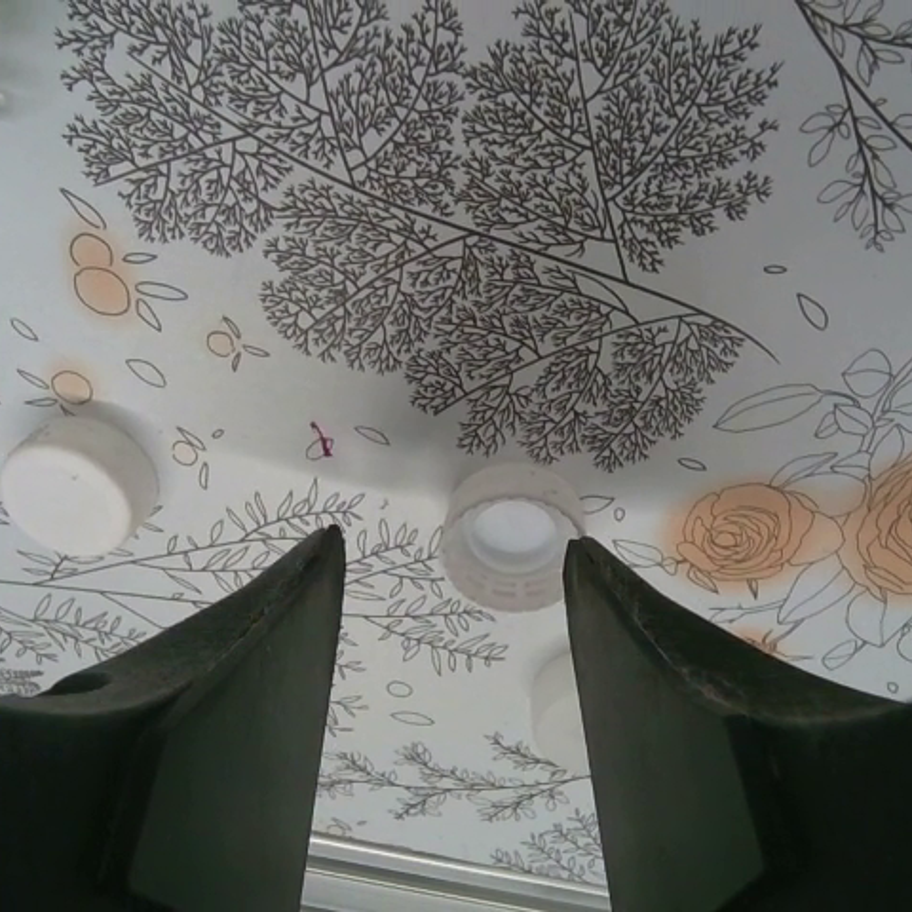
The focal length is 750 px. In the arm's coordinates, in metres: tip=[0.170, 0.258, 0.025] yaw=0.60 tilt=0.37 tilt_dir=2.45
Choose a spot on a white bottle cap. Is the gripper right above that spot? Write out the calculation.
White bottle cap: pixel (510, 531)
Where the gripper would land: (456, 530)
Offset right in the picture ~ 0.011 m
Offset up in the picture ~ 0.000 m
Picture right, in the arm's axes = (cos(yaw), sin(yaw)) = (cos(0.60), sin(0.60)) = (0.825, 0.565)
Picture up, in the arm's axes = (-sin(yaw), cos(yaw)) = (-0.565, 0.825)
Move = offset right * picture right + offset up * picture up = 0.011 * (0.825, 0.565) + 0.000 * (-0.565, 0.825) = (0.009, 0.006) m
Target = tip + move = (0.170, 0.258) + (0.009, 0.006) = (0.179, 0.264) m
Distance to move = sqrt(0.009**2 + 0.006**2) = 0.011 m
Lined up (within 0.02 m)? 0.011 < 0.02, so yes
